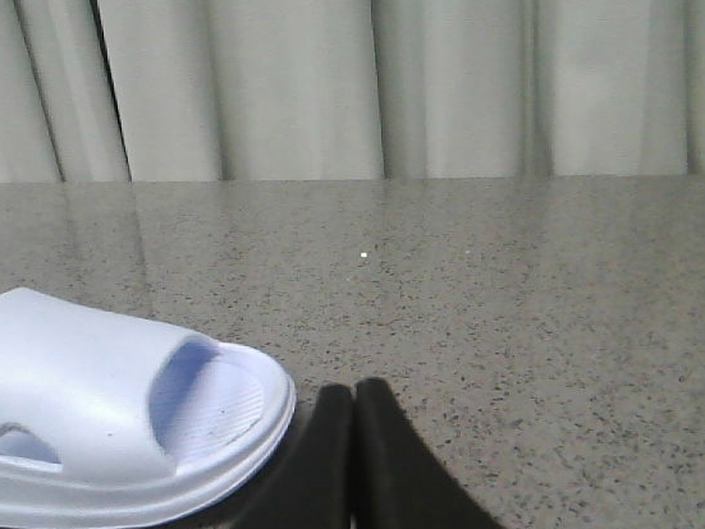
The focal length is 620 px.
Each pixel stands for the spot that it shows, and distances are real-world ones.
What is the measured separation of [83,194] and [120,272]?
22.1 cm

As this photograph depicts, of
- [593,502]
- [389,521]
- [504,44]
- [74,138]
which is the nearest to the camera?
[389,521]

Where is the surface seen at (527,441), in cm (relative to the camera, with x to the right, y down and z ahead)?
(7.0, 7.1, 25.2)

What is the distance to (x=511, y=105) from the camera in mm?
593

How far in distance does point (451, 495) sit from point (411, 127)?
0.564 metres

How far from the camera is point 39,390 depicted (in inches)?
8.52

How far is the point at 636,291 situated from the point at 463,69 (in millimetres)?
293

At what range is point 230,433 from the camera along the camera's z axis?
23.3 centimetres

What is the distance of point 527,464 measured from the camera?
0.789 feet

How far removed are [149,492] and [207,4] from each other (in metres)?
0.512

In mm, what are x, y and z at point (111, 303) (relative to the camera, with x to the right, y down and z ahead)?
(-147, 24, 385)

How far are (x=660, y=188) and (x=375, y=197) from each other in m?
0.253

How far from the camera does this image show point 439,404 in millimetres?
277

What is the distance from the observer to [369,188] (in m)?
0.599

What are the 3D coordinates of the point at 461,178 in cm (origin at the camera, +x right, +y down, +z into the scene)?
(10.8, -8.6, 61.9)

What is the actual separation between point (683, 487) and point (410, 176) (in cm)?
44.3

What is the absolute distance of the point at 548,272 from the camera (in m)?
0.402

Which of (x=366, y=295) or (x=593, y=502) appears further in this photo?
(x=366, y=295)

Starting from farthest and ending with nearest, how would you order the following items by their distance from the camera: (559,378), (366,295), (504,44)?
(504,44) > (366,295) > (559,378)

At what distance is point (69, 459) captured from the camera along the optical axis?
8.19 inches

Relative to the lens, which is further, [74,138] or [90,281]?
[74,138]

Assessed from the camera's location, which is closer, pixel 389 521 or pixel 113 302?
pixel 389 521

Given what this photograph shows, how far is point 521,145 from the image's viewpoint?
611mm
